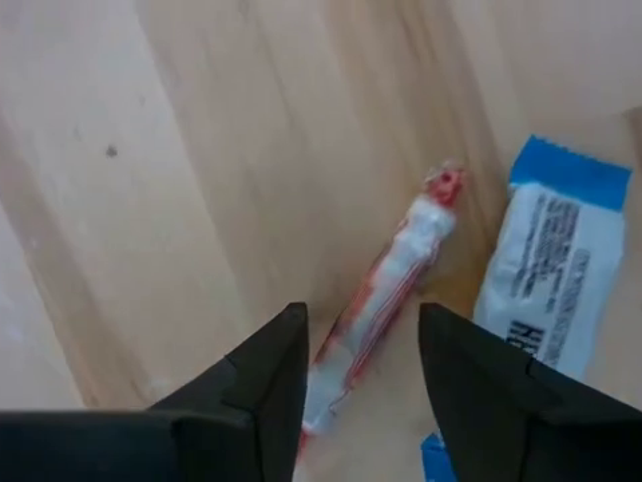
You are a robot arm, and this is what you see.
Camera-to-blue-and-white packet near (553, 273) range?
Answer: The camera is 108 mm from the blue-and-white packet near (553, 273).
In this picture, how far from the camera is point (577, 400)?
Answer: Depth: 59 mm.
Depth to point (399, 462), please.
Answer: I'd estimate 116 mm.
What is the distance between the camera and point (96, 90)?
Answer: I'd say 104 mm.
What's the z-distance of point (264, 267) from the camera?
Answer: Around 110 mm.
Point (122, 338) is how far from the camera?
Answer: Close to 107 mm.
